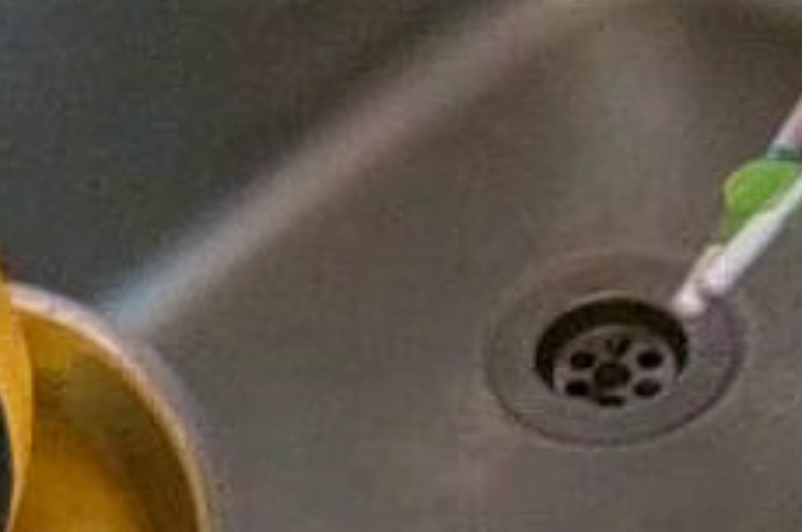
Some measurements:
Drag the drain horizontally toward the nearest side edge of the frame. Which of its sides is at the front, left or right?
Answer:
right
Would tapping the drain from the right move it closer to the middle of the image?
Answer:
yes
